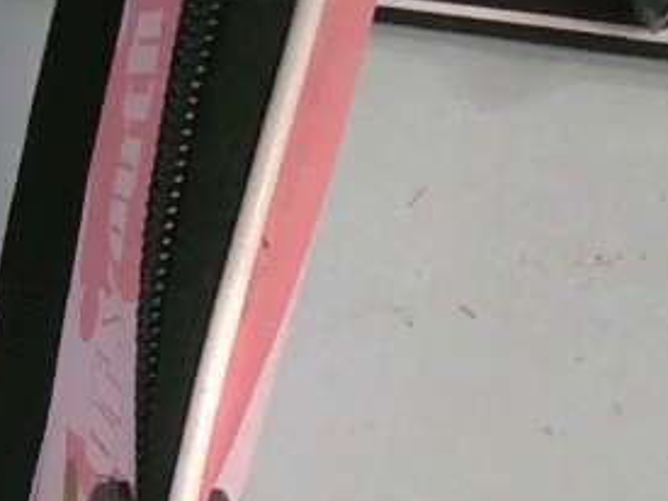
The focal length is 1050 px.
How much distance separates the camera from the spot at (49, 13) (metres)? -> 0.344 metres.
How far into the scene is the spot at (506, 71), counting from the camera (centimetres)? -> 32.2 centimetres.
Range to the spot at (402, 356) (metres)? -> 0.322 metres.
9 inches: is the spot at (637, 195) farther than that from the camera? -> Yes.
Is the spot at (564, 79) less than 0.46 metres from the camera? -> Yes.
